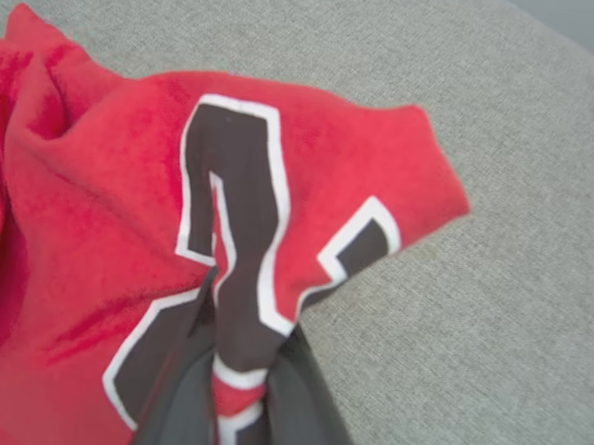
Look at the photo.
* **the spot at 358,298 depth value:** 16.9cm
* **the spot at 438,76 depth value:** 22.3cm
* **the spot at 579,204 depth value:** 20.9cm
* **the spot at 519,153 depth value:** 21.3cm
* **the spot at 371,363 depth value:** 16.1cm
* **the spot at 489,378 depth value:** 16.9cm
